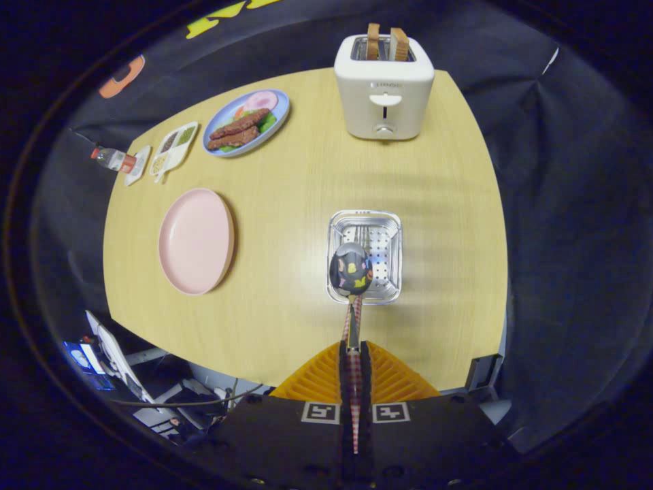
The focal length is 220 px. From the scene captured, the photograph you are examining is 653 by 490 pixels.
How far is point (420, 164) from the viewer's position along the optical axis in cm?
30.1

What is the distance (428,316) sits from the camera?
10.76 inches

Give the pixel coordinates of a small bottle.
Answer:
(113, 159)

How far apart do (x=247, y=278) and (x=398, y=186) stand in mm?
294

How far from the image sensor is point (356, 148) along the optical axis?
0.328 meters

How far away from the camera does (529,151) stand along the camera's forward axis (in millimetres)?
438

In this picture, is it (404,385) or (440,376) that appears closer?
(404,385)

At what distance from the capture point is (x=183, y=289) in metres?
0.336

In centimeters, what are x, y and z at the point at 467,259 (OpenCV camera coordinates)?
(20.2, 2.4, 26.9)

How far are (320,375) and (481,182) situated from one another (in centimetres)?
36.4

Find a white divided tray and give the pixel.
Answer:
(173,148)

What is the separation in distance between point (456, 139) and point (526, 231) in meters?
0.648

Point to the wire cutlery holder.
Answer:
(389, 253)

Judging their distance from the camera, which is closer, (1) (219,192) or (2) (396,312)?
(2) (396,312)

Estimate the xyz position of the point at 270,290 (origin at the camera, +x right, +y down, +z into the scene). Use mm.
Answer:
(-91, 82, 335)

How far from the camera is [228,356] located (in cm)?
34.4

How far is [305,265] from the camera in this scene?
0.326 meters

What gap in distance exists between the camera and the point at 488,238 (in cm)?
26.3

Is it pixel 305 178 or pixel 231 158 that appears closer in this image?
pixel 305 178

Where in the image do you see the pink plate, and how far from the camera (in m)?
[196, 241], 0.369 m

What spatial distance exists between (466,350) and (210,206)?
0.523 m

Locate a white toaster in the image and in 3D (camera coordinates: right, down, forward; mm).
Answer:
(384, 87), at (58, -217, 187)
